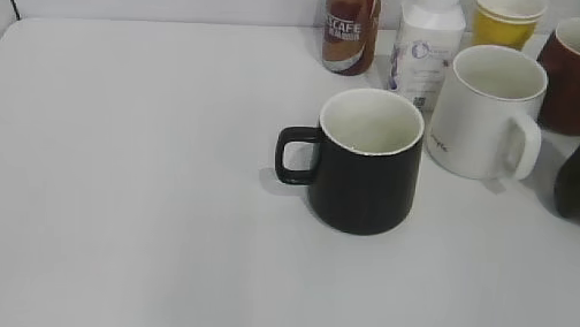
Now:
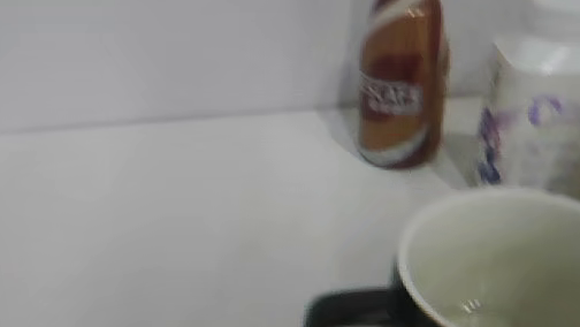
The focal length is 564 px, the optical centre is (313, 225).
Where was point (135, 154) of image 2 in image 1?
[176, 46]
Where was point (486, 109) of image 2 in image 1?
[394, 44]
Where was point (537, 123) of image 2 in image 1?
[416, 57]
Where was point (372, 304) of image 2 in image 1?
[307, 133]
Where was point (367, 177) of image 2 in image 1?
[324, 78]
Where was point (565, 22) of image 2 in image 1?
[435, 0]
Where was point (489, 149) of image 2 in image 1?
[393, 68]
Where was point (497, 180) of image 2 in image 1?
[395, 88]
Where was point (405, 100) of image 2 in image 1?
[350, 31]
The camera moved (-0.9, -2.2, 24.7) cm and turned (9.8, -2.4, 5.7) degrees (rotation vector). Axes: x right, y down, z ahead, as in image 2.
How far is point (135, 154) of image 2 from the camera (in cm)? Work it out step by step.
Match in image 1: (176, 46)
Lens distortion: small
Corrected for the turn = (176, 46) rotated by (-9.8, 2.4, -5.7) degrees = (194, 161)
Disparity in x = 194 − 135 = 59 px
Pixels from centre = 194 − 313 = -119 px
Depth = (focal length × move right − pixels from centre × move ahead) ÷ disparity = (564 × (-0.9) − (-119) × 24.7) ÷ 59 = (-507.6 − (-2939.3)) ÷ 59 = 2431.7 ÷ 59 = 41.2 cm
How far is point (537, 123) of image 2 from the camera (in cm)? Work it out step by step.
Match in image 1: (416, 57)
Lens distortion: small
Corrected for the turn = (416, 57) rotated by (-9.8, 2.4, -5.7) degrees = (424, 147)
Disparity in x = 424 − 537 = -113 px
Pixels from centre = 424 − 313 = 111 px
Depth = (focal length × move right − pixels from centre × move ahead) ÷ disparity = (564 × (-0.9) − 111 × 24.7) ÷ (-113) = (-507.6 − 2741.7) ÷ (-113) = -3249.3 ÷ (-113) = 28.8 cm
